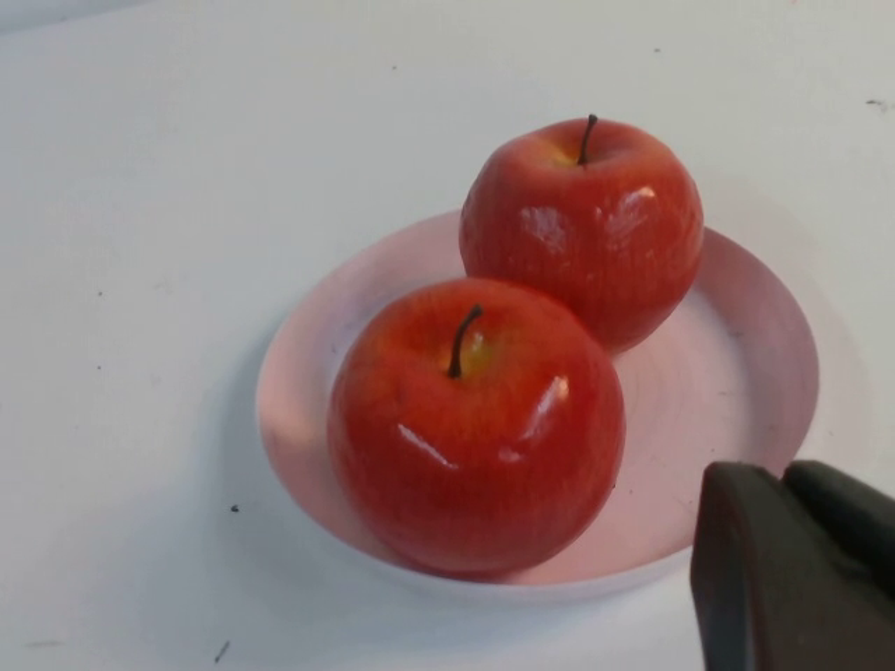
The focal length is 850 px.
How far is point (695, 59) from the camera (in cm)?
47.0
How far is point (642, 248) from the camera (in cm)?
25.6
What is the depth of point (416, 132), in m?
0.453
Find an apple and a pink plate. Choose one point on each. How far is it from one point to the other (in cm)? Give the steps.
Apple: pixel (477, 418), depth ≈ 20.8 cm
Pink plate: pixel (719, 385), depth ≈ 29.0 cm
Gap in the image plane ≈ 8.6 cm
Depth gap = 29.0 - 20.8 = 8.2 cm
Straight-line distance = √(gap in the image plane² + depth gap²) = √(8.6² + 8.2²) = 11.9 cm
